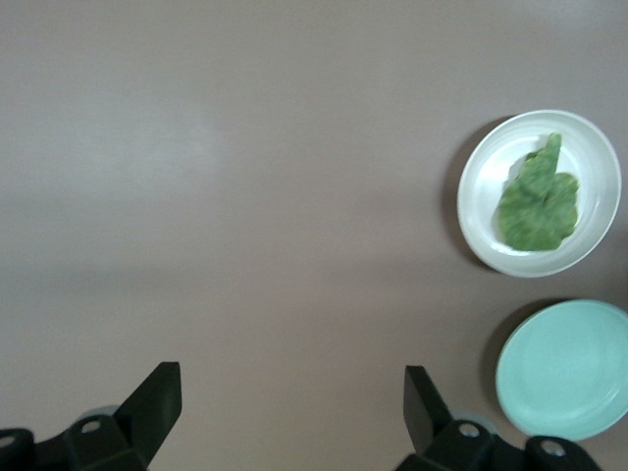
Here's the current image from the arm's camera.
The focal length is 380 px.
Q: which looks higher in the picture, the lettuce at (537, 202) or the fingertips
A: The lettuce at (537, 202).
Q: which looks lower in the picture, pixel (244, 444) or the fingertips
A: Pixel (244, 444).
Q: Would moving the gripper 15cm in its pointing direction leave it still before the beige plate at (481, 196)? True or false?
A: True.
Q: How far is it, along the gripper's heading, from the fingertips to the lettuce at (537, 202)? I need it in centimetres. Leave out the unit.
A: 30.3
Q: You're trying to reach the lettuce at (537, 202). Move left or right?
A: right
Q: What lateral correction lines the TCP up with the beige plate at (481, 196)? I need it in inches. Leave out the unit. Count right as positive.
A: 8.3
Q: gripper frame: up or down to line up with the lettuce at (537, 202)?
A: up
